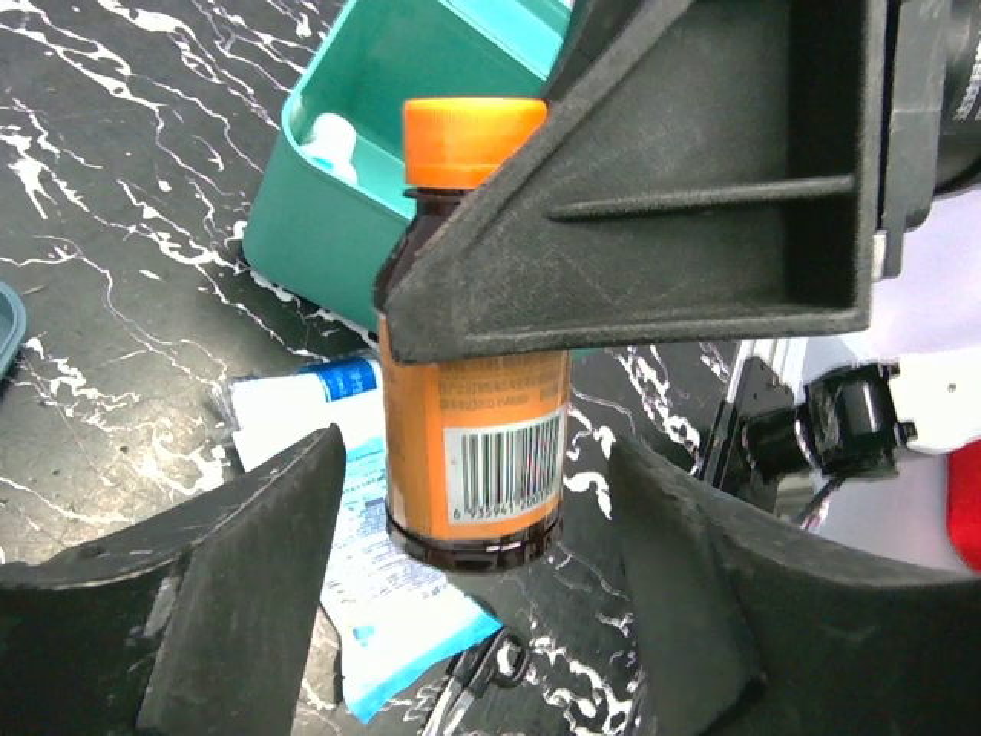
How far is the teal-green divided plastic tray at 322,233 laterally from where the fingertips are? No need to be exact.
For the teal-green divided plastic tray at 322,233: 80 mm left.
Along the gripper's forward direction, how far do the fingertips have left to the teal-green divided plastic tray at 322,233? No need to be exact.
About 169 mm.
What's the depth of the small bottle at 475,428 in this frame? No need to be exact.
120 mm.
